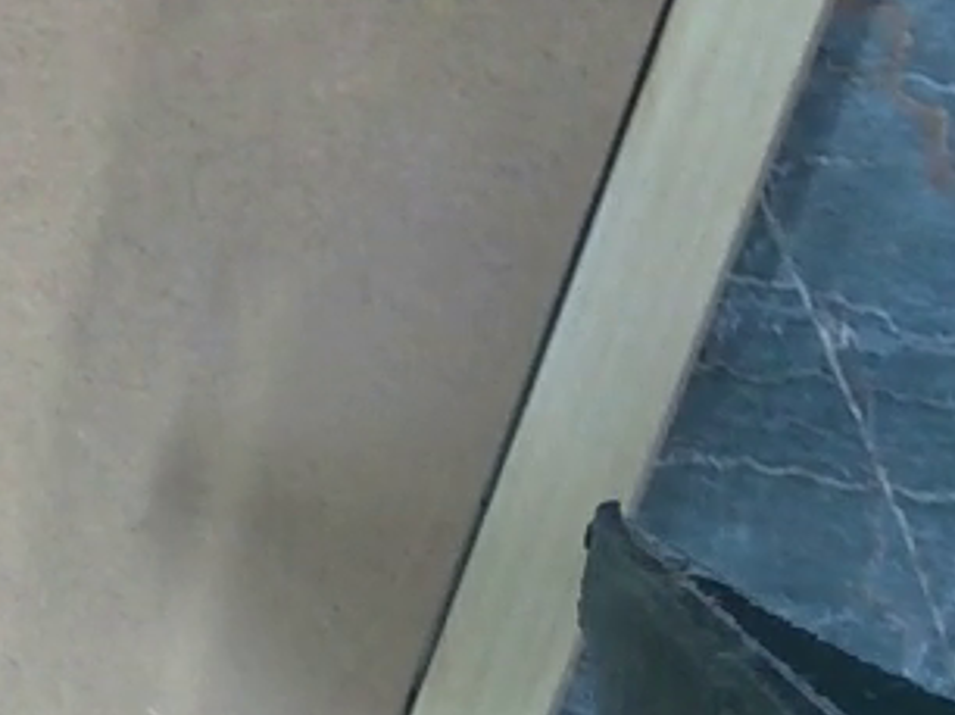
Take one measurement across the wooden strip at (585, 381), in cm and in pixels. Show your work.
Actual size ≈ 1.6 cm
Opposite edges: (540, 364), (668, 413)
Size in the image = √((668 - 540)² + (413 - 364)²) = 137 px
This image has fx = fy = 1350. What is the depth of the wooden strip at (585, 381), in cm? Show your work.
Depth = focal length × actual size / size in the image = 1350 × 1.6 / 137 = 15.8 cm
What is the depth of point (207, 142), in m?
0.178
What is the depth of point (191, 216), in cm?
18.0
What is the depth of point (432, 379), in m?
0.169
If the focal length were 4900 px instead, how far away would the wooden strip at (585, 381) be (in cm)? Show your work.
Depth = focal length × actual size / size in the image = 4900 × 1.6 / 137 = 57.2 cm
